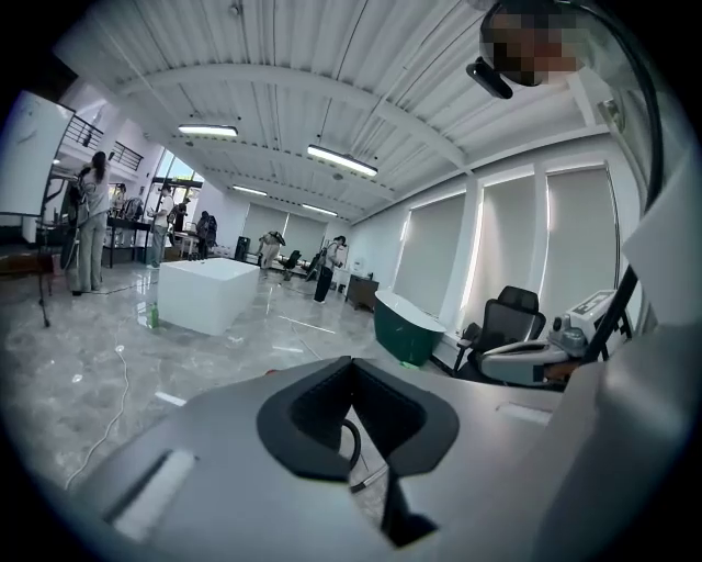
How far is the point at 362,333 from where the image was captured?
8.227 feet

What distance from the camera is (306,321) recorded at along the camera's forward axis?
7.868 feet

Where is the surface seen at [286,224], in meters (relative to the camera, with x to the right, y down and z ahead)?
(-2.140, -1.818, 5.160)

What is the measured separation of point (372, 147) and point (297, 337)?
3.039m

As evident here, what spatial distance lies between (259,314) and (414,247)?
3.011 meters

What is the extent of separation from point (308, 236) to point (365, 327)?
153.81 inches

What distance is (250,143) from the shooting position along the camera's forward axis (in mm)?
2495

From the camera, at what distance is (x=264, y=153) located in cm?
267.3

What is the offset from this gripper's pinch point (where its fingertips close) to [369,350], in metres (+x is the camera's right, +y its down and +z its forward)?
(0.216, 0.845, 1.858)

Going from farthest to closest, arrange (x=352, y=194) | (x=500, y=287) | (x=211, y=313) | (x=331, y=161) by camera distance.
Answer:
(x=352, y=194) → (x=331, y=161) → (x=500, y=287) → (x=211, y=313)

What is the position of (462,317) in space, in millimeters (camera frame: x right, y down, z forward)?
(1517, 530, 1985)

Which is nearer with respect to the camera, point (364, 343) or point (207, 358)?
point (207, 358)

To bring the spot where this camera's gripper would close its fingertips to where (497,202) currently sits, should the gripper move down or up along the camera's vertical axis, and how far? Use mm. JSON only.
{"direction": "up", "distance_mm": 1068}

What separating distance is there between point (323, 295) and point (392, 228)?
7.673ft

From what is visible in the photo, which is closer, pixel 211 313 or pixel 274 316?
pixel 211 313

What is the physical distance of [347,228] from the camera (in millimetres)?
5397

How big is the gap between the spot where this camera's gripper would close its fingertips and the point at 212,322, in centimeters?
179.9

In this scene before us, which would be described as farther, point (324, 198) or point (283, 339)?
point (324, 198)

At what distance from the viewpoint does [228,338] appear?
4.441 ft

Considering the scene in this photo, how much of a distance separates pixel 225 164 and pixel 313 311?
4632mm

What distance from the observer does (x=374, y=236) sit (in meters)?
4.769

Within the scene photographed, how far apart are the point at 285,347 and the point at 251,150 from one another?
12.284 feet

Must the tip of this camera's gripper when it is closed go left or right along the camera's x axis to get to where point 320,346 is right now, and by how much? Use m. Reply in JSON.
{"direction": "left", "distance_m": 0.354}

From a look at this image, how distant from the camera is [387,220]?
4.220 m

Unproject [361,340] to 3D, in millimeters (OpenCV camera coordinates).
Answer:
(142, 861, 2216)

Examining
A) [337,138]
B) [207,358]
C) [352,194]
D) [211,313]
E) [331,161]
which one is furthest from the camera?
[352,194]

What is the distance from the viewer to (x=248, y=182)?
4.216 m
